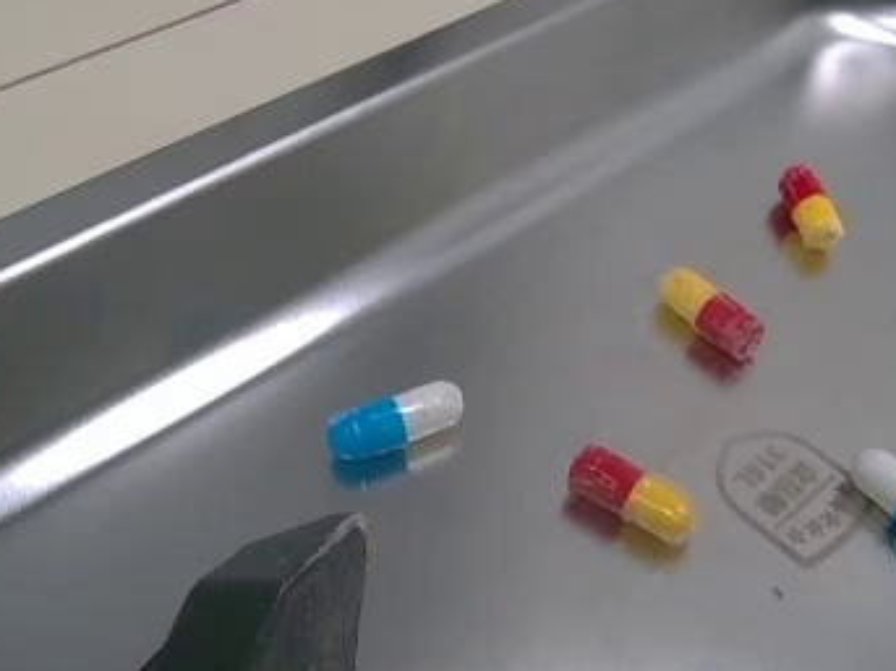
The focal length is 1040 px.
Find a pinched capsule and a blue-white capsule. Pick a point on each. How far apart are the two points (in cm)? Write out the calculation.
Pinched capsule: at (604, 476), depth ≈ 14.9 cm
Blue-white capsule: at (387, 424), depth ≈ 15.2 cm
Offset across the image ≈ 3.3 cm
Depth offset = 15.2 − 14.9 = 0.3 cm
Straight-line distance = √(offset across the image² + depth offset²) = √(3.3² + 0.3²) = 3.3 cm
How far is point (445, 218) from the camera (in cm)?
18.2
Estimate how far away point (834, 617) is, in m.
0.143
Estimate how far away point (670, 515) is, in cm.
14.6
